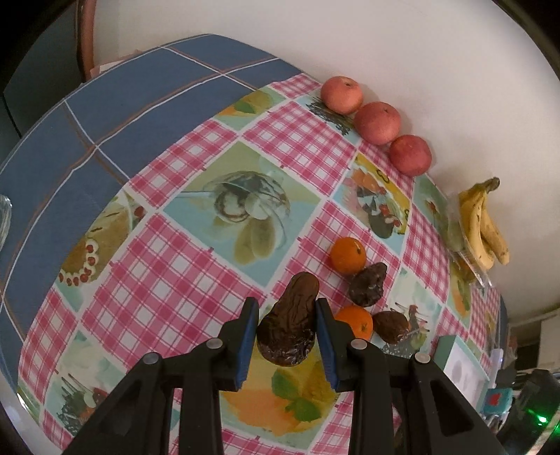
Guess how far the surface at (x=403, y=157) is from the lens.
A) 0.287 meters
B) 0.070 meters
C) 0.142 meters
A
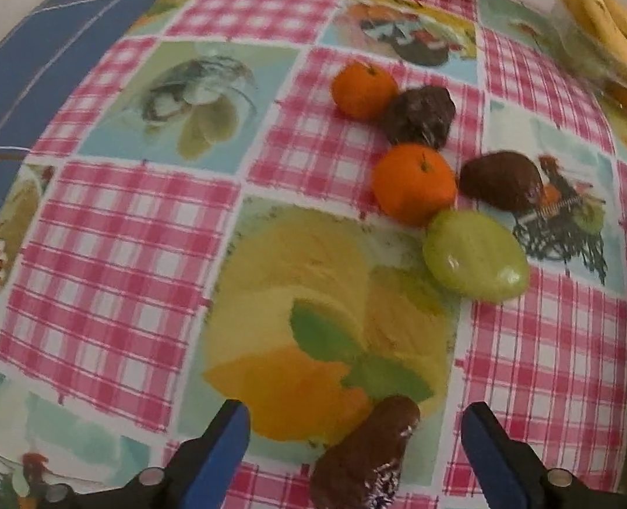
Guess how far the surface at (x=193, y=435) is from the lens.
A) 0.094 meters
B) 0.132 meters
B
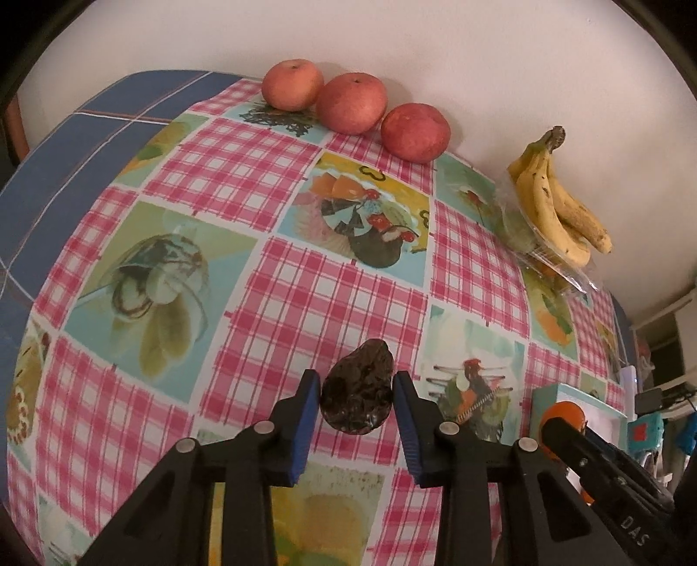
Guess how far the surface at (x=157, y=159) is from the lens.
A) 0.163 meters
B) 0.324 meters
A
